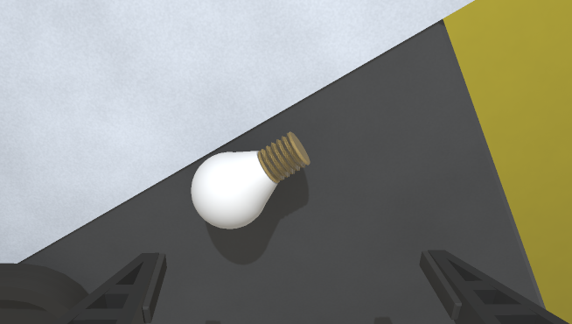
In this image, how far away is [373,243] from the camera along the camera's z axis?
0.161 m

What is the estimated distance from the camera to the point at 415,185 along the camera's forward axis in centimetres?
15.0

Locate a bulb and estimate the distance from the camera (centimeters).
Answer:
[244,181], 12.2 centimeters

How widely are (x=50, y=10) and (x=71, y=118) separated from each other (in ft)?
0.110

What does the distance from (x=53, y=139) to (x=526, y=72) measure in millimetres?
817

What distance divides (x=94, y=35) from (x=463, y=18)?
0.720m

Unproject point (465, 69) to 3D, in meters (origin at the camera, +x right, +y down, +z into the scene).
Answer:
(0.312, -0.161, 0.757)

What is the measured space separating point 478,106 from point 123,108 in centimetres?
77.6

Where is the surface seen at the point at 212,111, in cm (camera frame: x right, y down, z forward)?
(-2.4, -1.6, 13.3)

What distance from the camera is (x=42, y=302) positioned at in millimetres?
150

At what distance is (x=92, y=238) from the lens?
0.154 meters

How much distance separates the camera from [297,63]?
127mm

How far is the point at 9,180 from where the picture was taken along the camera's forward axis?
0.140 meters

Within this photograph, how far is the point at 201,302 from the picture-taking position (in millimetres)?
171

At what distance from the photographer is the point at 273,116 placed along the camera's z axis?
13.5 cm
